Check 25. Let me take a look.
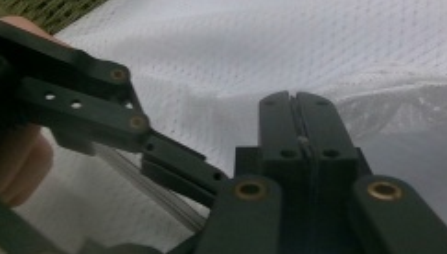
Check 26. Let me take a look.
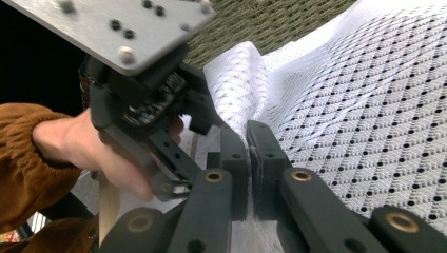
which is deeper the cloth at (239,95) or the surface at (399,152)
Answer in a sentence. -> The surface at (399,152) is the more distant one.
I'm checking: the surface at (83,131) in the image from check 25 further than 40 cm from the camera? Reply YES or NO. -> NO
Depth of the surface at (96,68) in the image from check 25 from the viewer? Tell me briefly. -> Close to 17.0 cm.
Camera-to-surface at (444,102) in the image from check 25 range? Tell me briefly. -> Approximately 17.3 cm.
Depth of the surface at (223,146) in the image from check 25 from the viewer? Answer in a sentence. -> The surface at (223,146) in the image from check 25 sits about 22.6 cm away.
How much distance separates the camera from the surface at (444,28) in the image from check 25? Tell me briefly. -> 20.8 cm or so.
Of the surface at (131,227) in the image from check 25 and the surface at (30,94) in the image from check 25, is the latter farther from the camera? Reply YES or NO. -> NO
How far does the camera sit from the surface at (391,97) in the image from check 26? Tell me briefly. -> About 18.5 cm.
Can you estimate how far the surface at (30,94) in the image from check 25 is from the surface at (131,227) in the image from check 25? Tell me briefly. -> About 9.4 cm apart.
